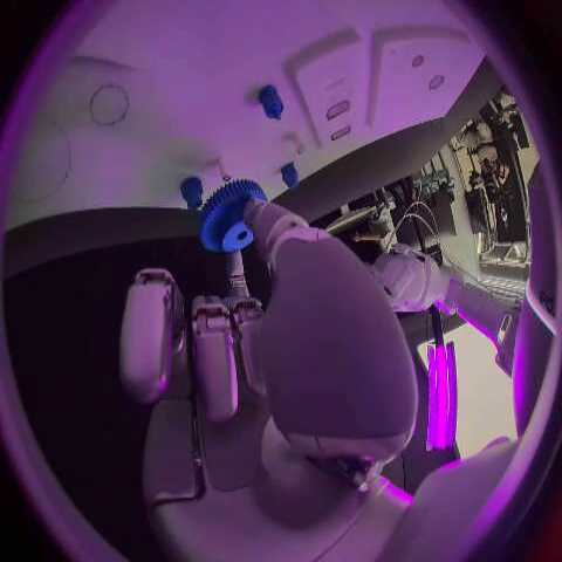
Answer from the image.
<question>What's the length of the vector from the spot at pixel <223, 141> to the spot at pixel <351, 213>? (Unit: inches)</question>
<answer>~60.5 inches.</answer>
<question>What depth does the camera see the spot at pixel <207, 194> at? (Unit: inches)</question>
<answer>~6.7 inches.</answer>
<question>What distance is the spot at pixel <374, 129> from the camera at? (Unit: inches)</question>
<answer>~5.6 inches.</answer>
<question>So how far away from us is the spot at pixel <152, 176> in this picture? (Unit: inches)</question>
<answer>~3.9 inches.</answer>
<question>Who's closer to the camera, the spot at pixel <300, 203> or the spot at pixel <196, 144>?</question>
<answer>The spot at pixel <196, 144>.</answer>
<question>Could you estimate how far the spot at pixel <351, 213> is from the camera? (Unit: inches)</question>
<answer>~53.8 inches.</answer>
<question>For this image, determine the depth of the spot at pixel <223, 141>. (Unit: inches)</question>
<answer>~4.2 inches.</answer>
